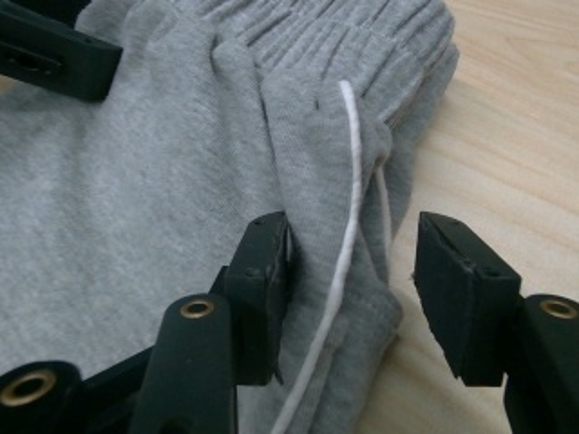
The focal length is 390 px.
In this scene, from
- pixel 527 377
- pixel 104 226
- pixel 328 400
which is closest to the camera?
pixel 527 377

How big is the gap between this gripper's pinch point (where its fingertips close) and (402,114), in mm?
41

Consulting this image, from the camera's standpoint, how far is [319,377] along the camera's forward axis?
0.281ft

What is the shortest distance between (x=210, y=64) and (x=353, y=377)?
0.111 meters

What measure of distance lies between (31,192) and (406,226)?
0.430ft

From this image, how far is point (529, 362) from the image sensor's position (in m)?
0.060

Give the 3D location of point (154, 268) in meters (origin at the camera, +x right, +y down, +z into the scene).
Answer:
(-0.038, 0.015, 0.115)

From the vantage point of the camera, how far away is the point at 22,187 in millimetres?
147

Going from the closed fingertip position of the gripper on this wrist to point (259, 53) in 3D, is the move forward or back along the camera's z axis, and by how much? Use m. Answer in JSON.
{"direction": "forward", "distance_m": 0.024}

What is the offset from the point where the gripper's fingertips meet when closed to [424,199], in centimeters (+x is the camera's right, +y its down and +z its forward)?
(3.1, -1.3, 2.5)

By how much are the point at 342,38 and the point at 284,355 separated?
96mm

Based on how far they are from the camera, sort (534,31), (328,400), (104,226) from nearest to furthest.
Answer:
1. (328,400)
2. (104,226)
3. (534,31)

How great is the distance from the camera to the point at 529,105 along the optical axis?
0.147 meters

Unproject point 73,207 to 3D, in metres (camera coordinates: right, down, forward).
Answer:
(-0.073, -0.003, 0.139)

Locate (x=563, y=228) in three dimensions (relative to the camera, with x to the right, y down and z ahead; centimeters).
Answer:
(9.0, 0.4, 12.3)

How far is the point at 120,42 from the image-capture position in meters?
0.170

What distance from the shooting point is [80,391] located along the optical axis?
58 mm

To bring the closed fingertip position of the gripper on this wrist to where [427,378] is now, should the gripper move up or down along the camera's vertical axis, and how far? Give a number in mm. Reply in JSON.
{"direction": "down", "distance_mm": 41}

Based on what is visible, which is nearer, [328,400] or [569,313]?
[569,313]

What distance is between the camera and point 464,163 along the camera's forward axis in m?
0.141

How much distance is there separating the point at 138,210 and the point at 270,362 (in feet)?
0.248

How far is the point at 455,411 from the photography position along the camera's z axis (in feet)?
0.349

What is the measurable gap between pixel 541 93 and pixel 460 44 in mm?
41

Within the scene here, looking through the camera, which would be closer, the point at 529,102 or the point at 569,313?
the point at 569,313

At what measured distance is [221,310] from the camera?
66mm

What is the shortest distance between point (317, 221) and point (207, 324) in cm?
4.1

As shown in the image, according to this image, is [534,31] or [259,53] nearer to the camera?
[259,53]
